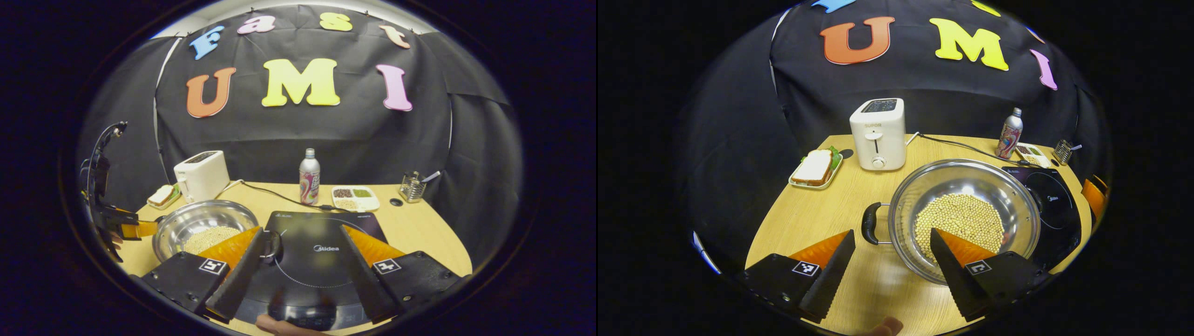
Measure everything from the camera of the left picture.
When the cooktop located at x=321, y=252 and the pot located at x=194, y=219 are compared by camera distance, the farther is the pot.
Taking depth into account, the bottle located at x=309, y=183 and the pot located at x=194, y=219 are 37.6 centimeters apart.
The divided dish located at x=355, y=198 sits 49.9 centimeters from the camera.
distance from pixel x=323, y=61 to the divided dish located at x=355, y=198 is roughly 73.7 centimeters
